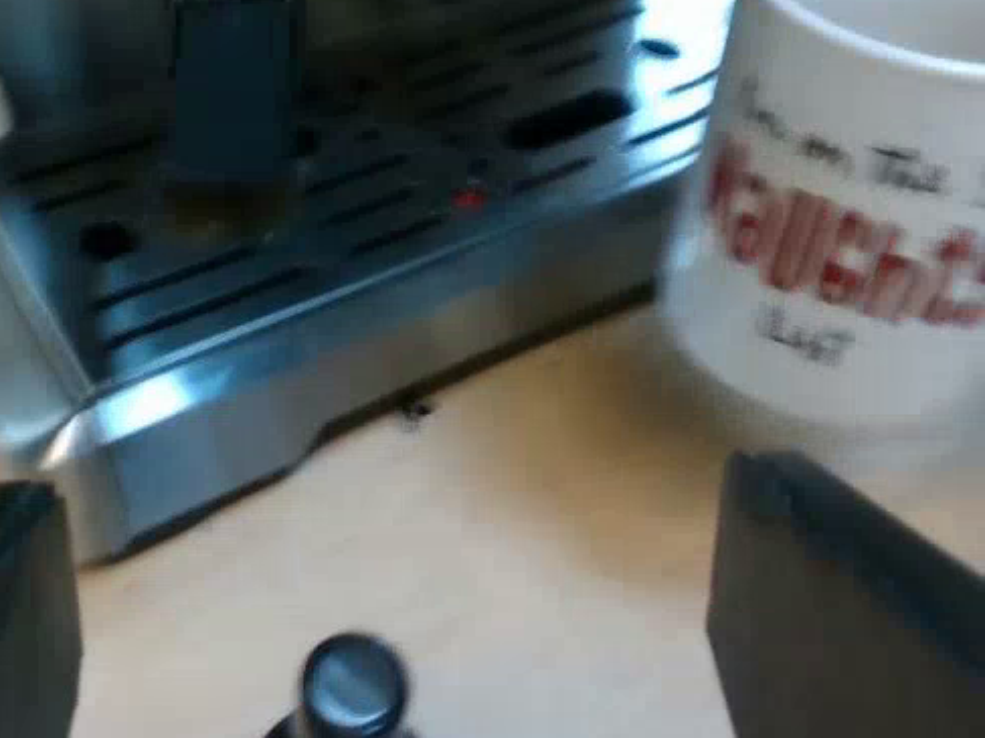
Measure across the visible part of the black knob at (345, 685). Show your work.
Physical size ≈ 2.2 cm
Endpoints: (302, 685), (407, 685)
Apparent size = 407 - 302 = 105 px
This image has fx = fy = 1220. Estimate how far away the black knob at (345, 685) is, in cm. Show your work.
Distance from the camera = focal length × physical size / apparent size = 1220 × 2.2 / 105 = 25.6 cm
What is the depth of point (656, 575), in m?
0.364
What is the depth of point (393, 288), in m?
0.363
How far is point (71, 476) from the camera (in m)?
0.321
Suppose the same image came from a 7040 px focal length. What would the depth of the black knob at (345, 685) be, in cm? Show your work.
Distance from the camera = focal length × physical size / apparent size = 7040 × 2.2 / 105 = 147.5 cm
